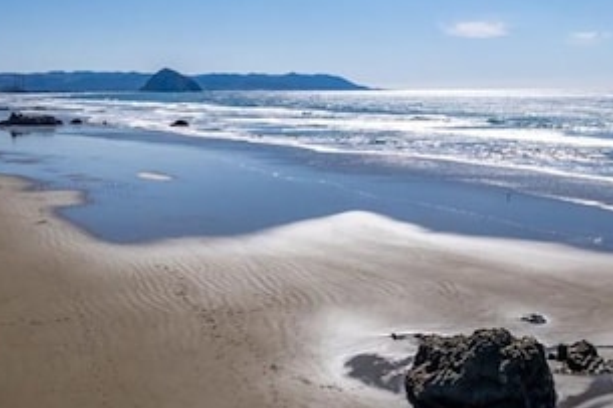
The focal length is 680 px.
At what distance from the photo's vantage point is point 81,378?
8.35 meters

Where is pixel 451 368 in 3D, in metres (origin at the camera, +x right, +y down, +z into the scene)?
(1.59, 1.79, 7.35)

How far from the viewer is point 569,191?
22.9 meters

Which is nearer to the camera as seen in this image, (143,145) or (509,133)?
(143,145)

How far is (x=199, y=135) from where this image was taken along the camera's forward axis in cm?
5132

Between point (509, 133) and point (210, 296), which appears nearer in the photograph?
point (210, 296)

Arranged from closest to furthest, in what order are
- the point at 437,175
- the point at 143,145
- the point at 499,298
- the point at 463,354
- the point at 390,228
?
1. the point at 463,354
2. the point at 499,298
3. the point at 390,228
4. the point at 437,175
5. the point at 143,145

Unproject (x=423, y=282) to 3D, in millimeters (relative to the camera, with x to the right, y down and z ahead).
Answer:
(2158, 1428, 12348)

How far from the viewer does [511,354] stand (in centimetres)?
718

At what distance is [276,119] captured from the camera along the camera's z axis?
7418cm

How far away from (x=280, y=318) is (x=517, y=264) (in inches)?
215

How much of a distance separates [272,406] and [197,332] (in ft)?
8.71

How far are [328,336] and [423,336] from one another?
1350 mm

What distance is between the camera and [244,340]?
963 centimetres

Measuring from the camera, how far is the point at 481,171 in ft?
94.5

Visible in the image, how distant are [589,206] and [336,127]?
41.5m

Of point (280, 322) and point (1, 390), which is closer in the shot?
point (1, 390)

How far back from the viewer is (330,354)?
9160mm

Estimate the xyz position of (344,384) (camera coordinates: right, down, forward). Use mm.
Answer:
(479, 2154, 8191)

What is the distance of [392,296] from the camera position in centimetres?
1158

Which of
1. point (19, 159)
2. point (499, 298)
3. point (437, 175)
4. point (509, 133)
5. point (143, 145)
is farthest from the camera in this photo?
point (509, 133)

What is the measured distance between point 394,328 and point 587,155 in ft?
93.5

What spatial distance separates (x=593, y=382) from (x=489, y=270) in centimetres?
510
